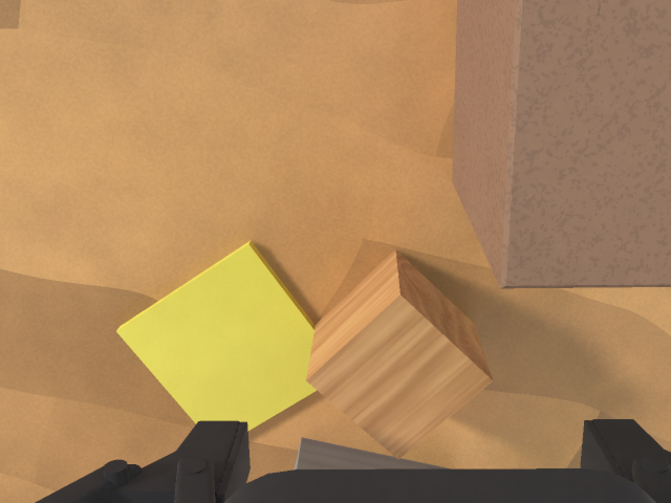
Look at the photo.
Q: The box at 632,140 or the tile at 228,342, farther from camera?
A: Given the box at 632,140 and the tile at 228,342, the farther one from the lens is the tile.
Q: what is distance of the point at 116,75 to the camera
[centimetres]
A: The image puts the point at 116,75 at a depth of 18.6 cm.
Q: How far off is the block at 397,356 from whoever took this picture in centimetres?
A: In camera coordinates, the block at 397,356 has a depth of 17.3 cm.
